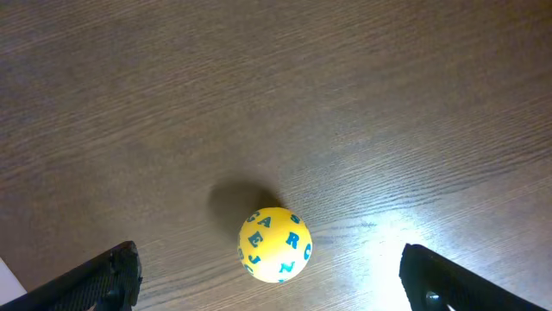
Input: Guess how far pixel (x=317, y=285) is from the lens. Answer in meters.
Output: About 0.304 meters.
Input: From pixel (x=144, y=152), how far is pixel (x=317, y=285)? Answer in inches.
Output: About 9.0 inches.
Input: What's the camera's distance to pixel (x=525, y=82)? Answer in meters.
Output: About 0.292 meters.
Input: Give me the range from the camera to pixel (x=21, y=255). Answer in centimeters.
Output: About 26.8 centimeters.
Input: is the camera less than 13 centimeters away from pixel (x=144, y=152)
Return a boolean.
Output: False
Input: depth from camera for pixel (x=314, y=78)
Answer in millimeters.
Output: About 270 millimeters.
